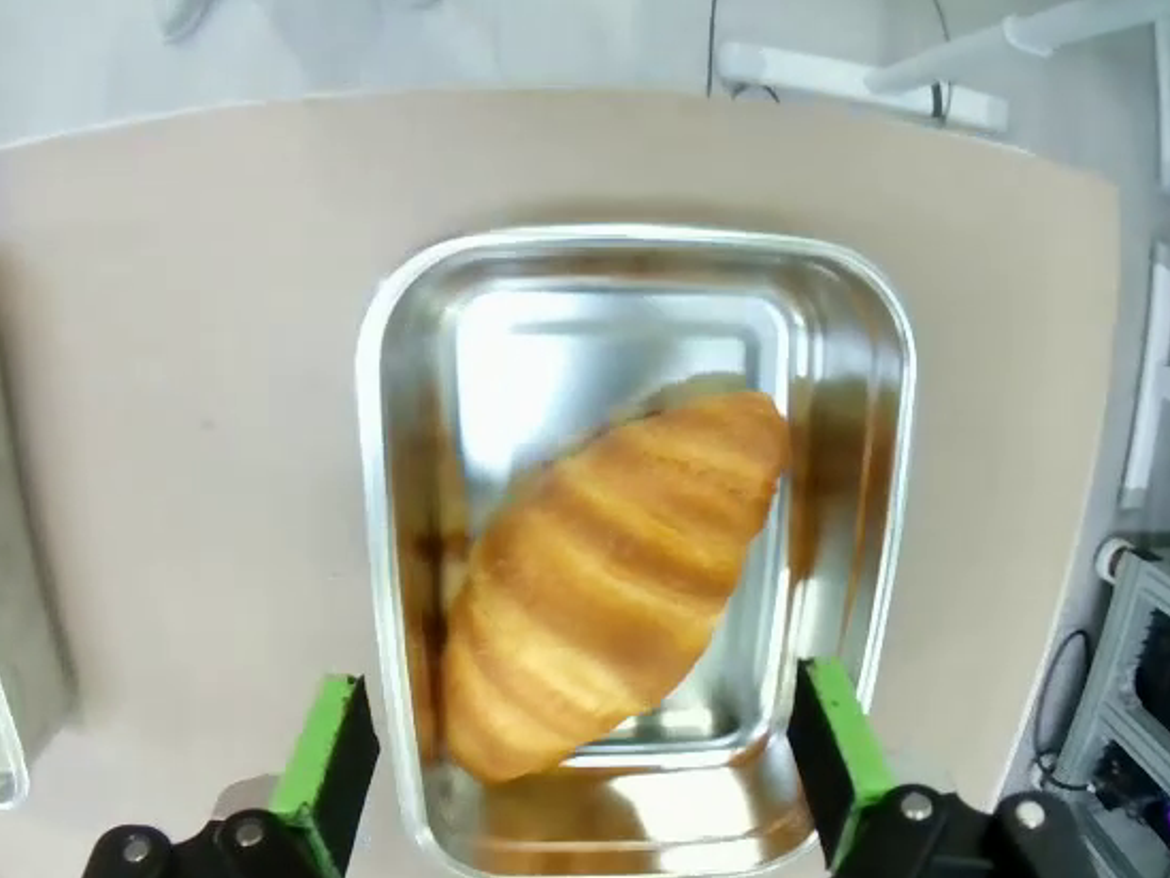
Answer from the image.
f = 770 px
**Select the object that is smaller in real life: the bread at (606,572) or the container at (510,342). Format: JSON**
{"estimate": "bread"}

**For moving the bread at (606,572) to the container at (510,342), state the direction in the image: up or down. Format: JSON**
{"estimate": "up"}

